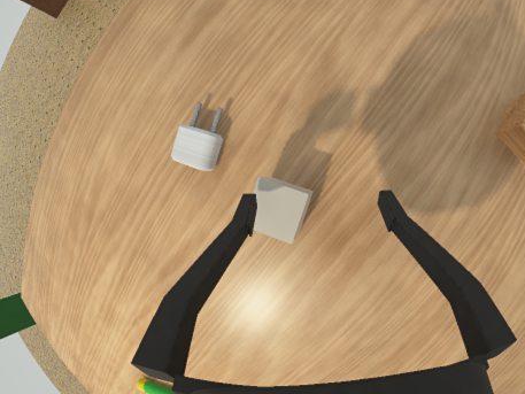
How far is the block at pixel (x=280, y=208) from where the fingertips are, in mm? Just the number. 25
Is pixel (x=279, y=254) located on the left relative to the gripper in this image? Yes.
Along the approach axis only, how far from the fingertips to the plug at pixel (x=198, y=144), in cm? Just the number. 4.4
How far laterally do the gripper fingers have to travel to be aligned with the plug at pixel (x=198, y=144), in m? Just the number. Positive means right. -0.080
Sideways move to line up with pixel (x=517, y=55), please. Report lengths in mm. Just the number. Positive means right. 182
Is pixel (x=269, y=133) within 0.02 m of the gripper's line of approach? No.
